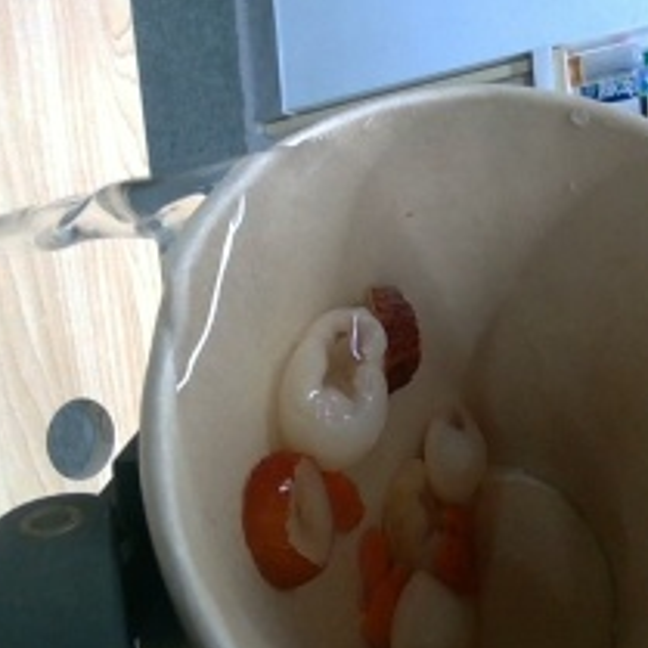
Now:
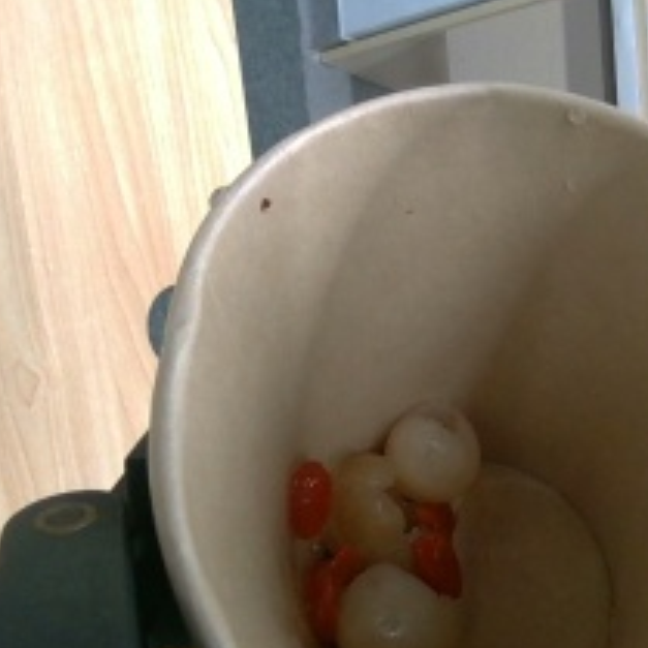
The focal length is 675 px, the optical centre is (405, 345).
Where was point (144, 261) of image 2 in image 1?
[45, 379]
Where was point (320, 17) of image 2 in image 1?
[264, 92]
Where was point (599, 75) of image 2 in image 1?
hidden
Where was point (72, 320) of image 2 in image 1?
out of view
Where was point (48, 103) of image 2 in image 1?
out of view
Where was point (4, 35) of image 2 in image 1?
out of view
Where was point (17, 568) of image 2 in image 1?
on the gripper
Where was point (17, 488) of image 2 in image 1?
out of view
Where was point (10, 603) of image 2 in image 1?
on the gripper
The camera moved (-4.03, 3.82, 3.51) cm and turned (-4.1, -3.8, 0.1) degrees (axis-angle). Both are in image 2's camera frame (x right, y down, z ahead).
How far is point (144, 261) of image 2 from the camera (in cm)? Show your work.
In image 1: (45, 379)
Lens distortion: small
Without the rotation = (45, 379) rotated by (4.1, 3.8, -0.1) degrees = (101, 331)
Shift in y = 331 - 261 = 70 px
Pixels from centre = 331 - 345 = -14 px
Depth = (focal length * move down - pixels from centre * move ahead) / shift = (675 * 3.82 - (-14) * 3.51) / 70 = (2578.5 - (-49.14)) / 70 = 2627.64 / 70 = 37.5 cm
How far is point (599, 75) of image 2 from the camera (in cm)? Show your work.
In image 1: hidden, so can't triangulate
Estimated depth: about 131.7 cm
